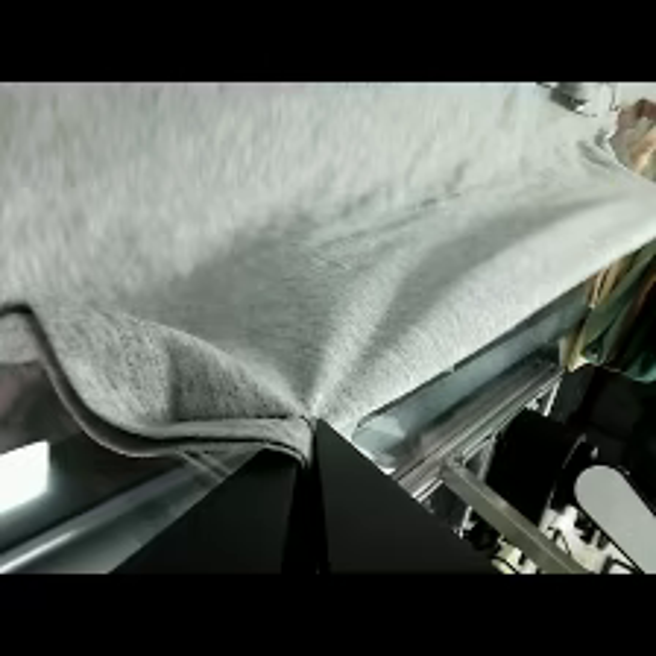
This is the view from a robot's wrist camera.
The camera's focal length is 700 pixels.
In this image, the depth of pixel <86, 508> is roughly 30.0 centimetres.
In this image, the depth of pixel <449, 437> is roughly 68.5 centimetres.
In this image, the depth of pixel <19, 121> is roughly 20.1 centimetres.
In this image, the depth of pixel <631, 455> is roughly 162.4 centimetres.
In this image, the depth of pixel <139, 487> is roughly 32.1 centimetres.
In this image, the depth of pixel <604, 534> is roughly 73.0 centimetres.
